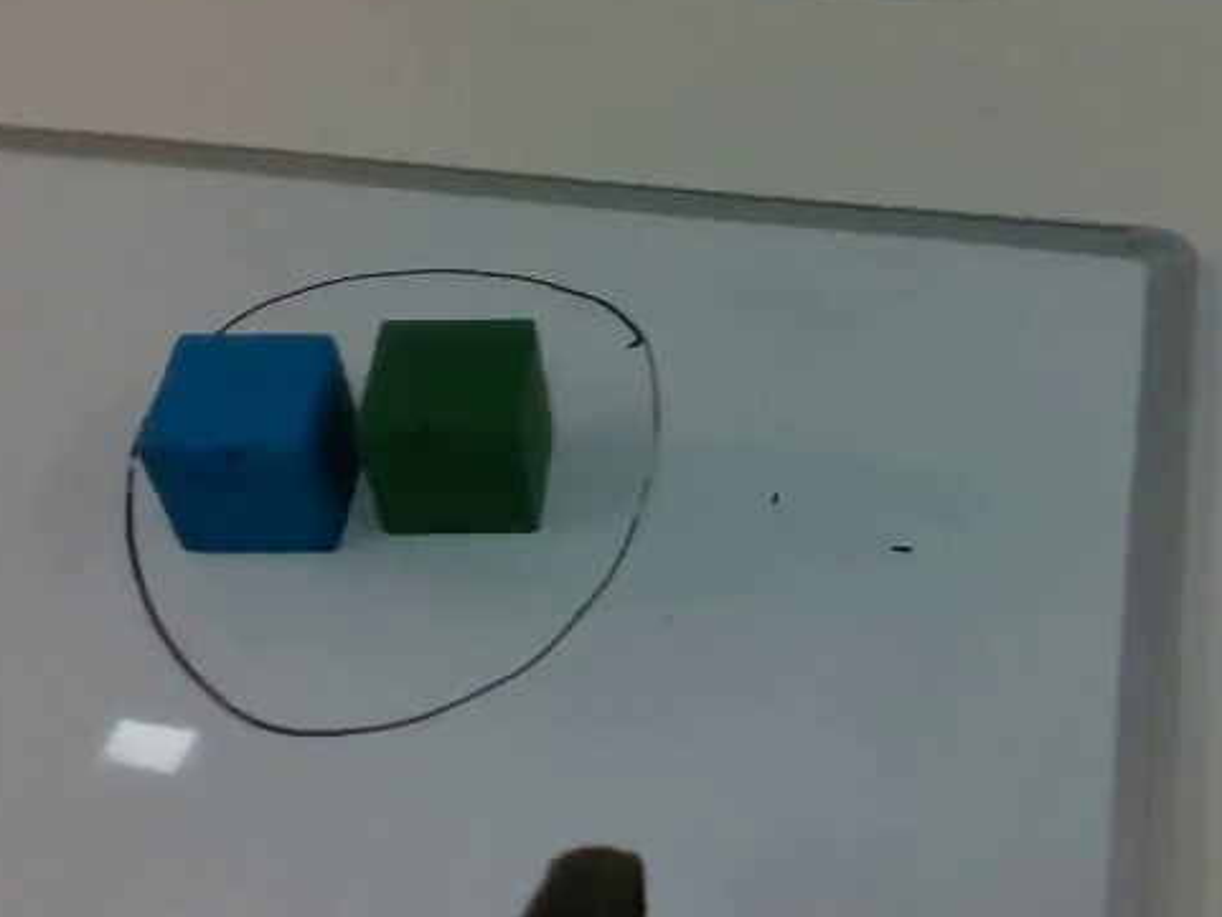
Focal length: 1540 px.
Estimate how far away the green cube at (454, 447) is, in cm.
48.9
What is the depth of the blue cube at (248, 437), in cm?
48.7
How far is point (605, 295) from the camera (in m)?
0.576
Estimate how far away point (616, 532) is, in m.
0.498
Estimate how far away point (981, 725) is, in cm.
44.3
